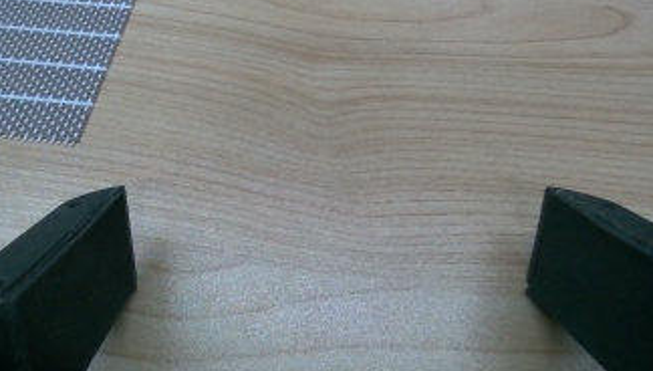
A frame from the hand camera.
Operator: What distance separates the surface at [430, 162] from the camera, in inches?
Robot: 4.5 inches
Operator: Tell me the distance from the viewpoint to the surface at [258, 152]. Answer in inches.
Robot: 4.4 inches
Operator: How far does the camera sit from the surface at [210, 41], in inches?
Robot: 5.1 inches
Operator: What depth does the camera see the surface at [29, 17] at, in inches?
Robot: 5.0 inches
